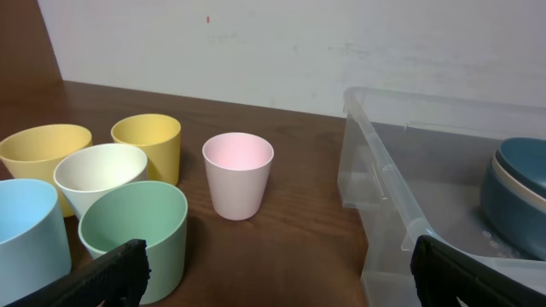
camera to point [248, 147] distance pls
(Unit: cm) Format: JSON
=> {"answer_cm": 34}
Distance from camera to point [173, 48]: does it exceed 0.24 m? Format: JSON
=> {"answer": true}
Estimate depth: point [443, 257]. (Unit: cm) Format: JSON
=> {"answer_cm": 7}
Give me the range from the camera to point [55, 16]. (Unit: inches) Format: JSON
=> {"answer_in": 23}
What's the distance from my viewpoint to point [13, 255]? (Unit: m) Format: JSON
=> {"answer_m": 0.19}
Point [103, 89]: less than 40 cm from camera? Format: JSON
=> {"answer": false}
